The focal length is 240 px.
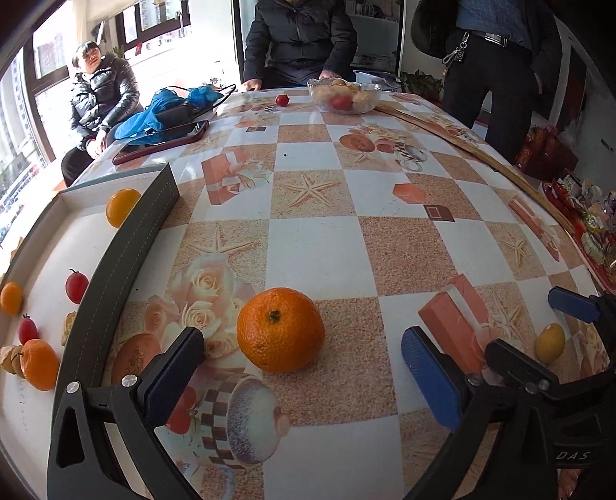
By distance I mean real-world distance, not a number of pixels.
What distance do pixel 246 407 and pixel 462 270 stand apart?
0.512 feet

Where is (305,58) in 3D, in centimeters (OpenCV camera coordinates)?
(1.5, -98.4, 82.7)

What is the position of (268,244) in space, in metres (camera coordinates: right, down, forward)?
(-0.022, -0.012, 0.152)

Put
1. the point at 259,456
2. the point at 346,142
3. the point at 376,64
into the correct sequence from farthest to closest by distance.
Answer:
the point at 376,64 → the point at 346,142 → the point at 259,456

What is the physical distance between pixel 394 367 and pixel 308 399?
4.4 cm

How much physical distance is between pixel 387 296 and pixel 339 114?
315 mm

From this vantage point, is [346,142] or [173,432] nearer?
[173,432]

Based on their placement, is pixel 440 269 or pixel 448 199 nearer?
pixel 440 269

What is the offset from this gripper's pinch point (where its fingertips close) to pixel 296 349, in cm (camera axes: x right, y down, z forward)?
(-0.2, -0.1, -4.3)

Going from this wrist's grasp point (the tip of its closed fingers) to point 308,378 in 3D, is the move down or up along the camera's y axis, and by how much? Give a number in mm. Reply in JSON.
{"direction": "down", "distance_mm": 19}

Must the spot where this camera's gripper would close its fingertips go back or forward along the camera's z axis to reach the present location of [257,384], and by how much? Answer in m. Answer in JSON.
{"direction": "back", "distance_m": 0.032}

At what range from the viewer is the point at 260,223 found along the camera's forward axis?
0.163 m

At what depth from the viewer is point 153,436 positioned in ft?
0.137

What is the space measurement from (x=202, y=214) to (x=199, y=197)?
0.026m

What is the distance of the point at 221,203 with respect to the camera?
17.8cm

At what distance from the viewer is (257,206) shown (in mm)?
175

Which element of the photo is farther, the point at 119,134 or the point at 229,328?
the point at 119,134

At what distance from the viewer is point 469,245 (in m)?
0.151

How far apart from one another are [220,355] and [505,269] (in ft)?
0.685

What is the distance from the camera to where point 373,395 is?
95mm

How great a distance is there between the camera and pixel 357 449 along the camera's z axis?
0.079 metres

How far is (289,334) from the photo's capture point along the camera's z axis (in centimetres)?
8.7

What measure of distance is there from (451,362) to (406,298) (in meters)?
0.058

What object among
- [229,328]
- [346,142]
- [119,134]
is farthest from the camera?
[119,134]

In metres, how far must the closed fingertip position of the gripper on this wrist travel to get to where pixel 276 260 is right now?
0.041

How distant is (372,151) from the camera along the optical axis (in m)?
0.234

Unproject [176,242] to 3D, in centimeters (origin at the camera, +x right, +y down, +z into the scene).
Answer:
(-9.1, -1.5, 15.4)
